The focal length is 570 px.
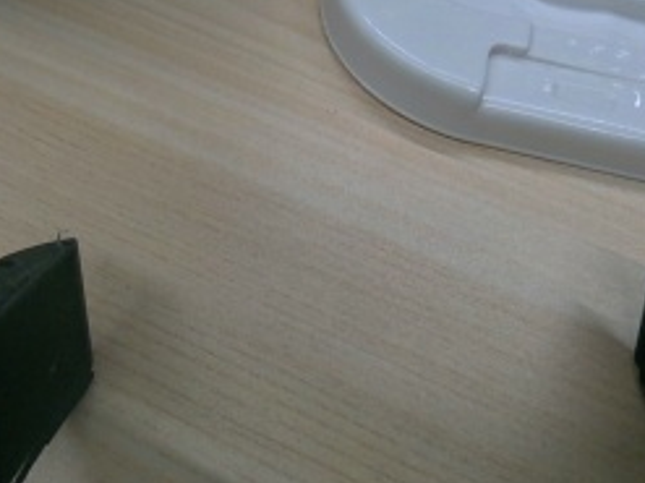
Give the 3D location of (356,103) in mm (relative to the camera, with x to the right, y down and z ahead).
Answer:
(7, -30, 123)

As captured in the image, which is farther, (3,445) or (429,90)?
(429,90)

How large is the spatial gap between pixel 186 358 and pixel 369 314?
0.033 metres

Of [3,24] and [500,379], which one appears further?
[3,24]

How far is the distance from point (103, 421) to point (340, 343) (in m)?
0.042

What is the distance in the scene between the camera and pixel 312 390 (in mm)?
97

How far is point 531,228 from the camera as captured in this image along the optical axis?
111 mm

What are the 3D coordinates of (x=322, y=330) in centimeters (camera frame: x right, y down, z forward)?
(0.0, 1.6, 10.2)

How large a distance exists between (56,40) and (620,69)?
12.5 centimetres

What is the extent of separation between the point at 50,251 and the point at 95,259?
3.4cm

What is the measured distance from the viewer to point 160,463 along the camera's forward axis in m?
0.092

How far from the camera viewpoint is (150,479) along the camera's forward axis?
9.1 cm

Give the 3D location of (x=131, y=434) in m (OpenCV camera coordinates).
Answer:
(-0.031, 0.032, 0.094)

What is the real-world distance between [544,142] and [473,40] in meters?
0.025

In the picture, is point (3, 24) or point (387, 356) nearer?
point (387, 356)

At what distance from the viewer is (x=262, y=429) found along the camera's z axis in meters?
0.095

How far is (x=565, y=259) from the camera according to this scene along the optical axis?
10.8 cm

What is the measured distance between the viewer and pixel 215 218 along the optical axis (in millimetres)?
111

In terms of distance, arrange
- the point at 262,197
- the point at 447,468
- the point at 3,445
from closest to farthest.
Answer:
the point at 3,445, the point at 447,468, the point at 262,197

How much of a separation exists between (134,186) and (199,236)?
18 mm

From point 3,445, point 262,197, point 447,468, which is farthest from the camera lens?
point 262,197

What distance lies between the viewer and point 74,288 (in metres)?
0.076

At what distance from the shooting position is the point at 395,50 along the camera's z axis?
0.115 m
